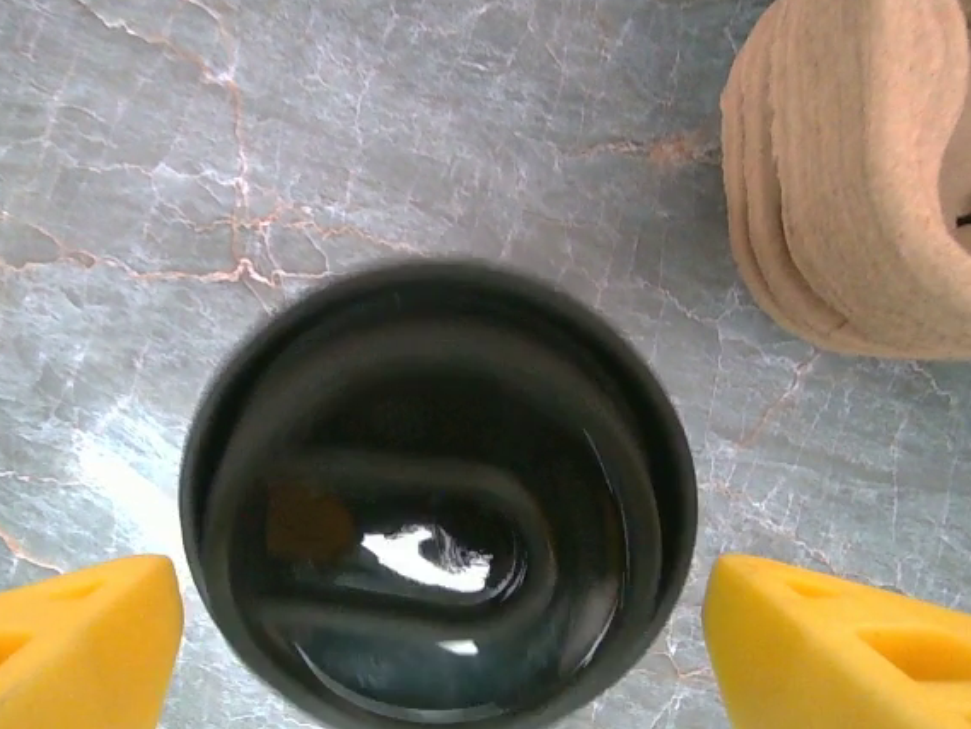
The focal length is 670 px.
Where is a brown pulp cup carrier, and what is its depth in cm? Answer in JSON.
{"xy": [850, 96], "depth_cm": 12.2}
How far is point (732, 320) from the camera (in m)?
0.224
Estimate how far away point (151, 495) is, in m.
0.235
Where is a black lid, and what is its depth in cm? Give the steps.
Position in the image: (441, 501)
Opposite edges: (305, 298), (569, 709)
Apparent size = √((569 − 305)² + (709 − 298)²) = 488 px
True size ≈ 8.0 cm
Distance = focal length × true size ÷ apparent size = 670 × 8.0 ÷ 488 = 11.0 cm
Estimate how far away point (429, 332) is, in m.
0.102
